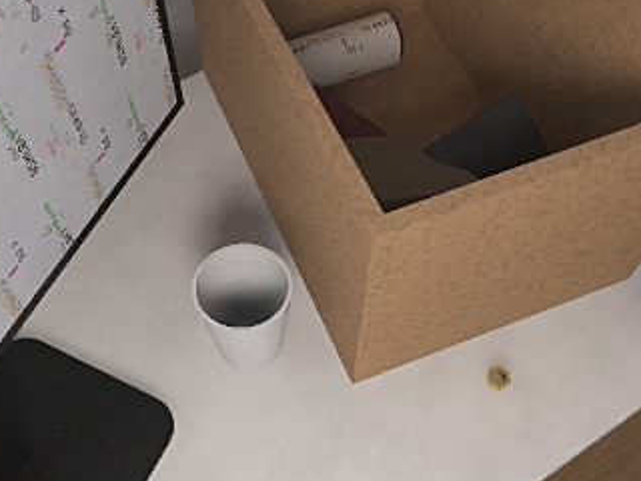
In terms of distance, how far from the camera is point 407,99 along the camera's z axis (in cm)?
78.0

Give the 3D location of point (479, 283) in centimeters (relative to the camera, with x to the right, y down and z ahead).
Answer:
(11.2, 3.1, 54.8)

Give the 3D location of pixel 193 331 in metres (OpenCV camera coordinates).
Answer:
(-0.110, 0.078, 0.639)

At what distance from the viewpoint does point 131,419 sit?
0.58m

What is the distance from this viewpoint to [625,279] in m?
0.67

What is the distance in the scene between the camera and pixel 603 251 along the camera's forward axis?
0.60 metres

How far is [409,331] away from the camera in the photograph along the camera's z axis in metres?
0.57

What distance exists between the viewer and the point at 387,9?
82.6cm

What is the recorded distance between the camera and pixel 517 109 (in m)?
0.61

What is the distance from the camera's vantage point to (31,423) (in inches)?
22.86

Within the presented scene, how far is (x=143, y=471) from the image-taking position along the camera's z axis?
56.3 cm
